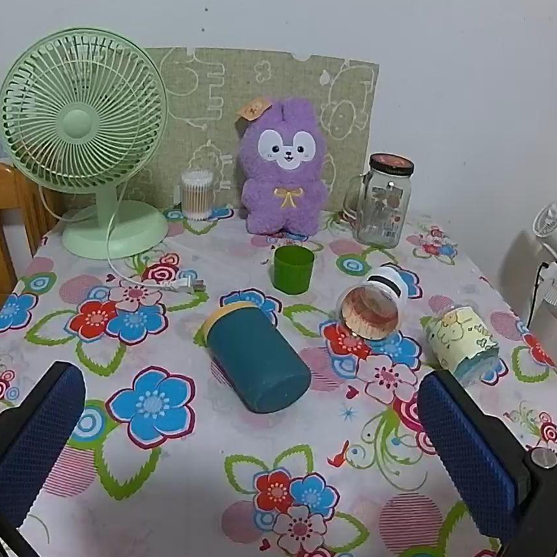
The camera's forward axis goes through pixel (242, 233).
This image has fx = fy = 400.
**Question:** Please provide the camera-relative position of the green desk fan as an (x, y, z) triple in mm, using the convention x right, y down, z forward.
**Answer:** -188, -169, 409

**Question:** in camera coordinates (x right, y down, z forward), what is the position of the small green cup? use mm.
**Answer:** 61, 15, 531

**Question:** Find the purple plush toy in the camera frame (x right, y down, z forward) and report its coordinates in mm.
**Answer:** 54, -165, 604

